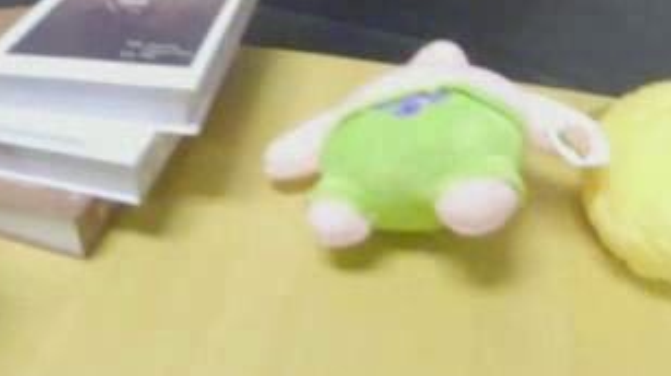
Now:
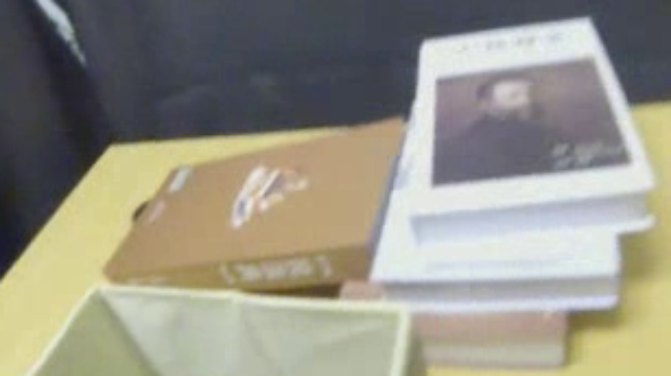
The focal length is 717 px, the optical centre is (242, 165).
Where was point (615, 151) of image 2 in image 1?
[183, 53]
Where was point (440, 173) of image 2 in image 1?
[22, 44]
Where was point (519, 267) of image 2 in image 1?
[54, 143]
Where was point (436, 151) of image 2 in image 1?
[34, 27]
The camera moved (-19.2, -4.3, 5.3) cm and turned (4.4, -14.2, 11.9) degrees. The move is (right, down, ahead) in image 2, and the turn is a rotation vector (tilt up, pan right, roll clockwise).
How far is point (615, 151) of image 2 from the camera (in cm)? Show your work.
In image 1: (183, 53)
Lens distortion: too large to triangulate
Depth by eye ≈ 44.9 cm
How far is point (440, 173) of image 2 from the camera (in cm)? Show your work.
In image 1: (22, 44)
Lens distortion: too large to triangulate
Depth by eye ≈ 49.7 cm
